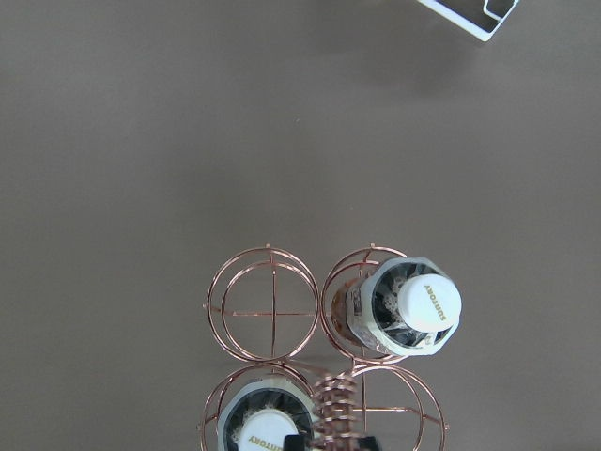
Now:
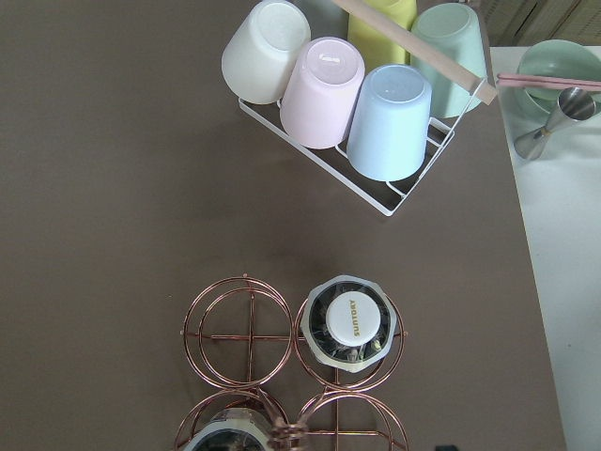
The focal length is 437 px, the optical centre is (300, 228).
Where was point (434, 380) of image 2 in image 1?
[555, 149]
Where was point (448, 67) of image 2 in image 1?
out of view
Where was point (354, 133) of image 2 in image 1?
out of view
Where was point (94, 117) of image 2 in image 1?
out of view
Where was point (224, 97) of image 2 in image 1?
out of view
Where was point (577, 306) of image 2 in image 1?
out of view
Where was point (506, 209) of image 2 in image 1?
out of view
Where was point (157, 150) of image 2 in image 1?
out of view
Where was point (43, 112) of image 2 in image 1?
out of view
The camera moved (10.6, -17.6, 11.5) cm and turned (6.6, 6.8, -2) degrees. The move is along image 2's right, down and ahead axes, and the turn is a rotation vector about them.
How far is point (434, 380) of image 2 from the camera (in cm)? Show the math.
In image 1: (555, 149)
Lens distortion: small
With the camera's turn undone = (555, 149) rotated by (-6.6, -6.8, 2) degrees = (489, 211)
Shift in y = 211 - 380 = -169 px
Pixels from centre = 211 - 228 = -17 px
Depth = (focal length * move down - pixels from centre * move ahead) / shift = (437 * (-17.6) - (-17) * 11.5) / (-169) = (-7691.2 - (-195.5)) / (-169) = -7495.7 / (-169) = 44.4 cm
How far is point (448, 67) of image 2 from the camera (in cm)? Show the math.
In image 1: out of view, so can't triangulate
Depth by eye ~ 35.0 cm
